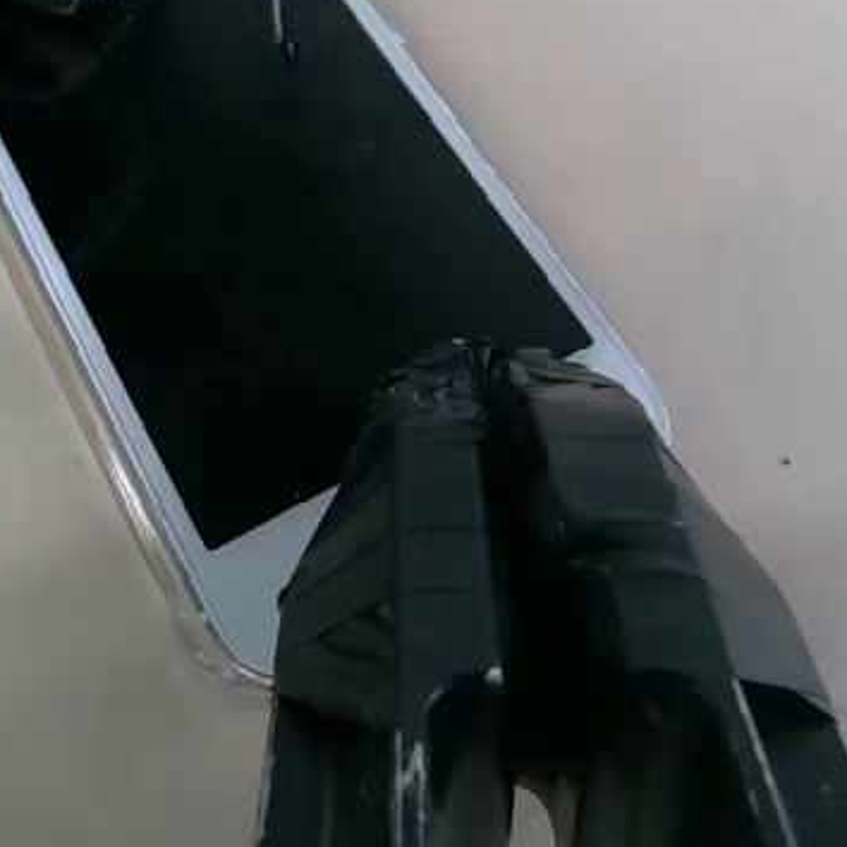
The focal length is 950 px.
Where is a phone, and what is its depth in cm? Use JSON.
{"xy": [233, 61], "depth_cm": 12.8}
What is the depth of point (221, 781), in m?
0.095
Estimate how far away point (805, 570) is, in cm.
10.8
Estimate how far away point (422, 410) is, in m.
0.080
